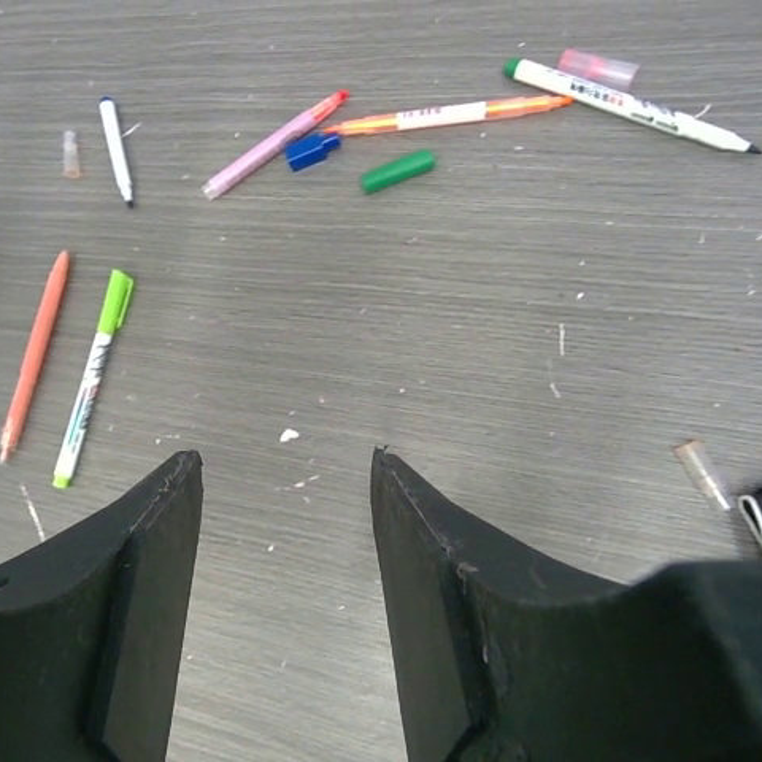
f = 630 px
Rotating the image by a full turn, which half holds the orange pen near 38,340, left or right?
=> Left
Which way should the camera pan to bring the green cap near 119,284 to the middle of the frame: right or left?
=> Left
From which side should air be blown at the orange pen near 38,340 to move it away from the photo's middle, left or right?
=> Right
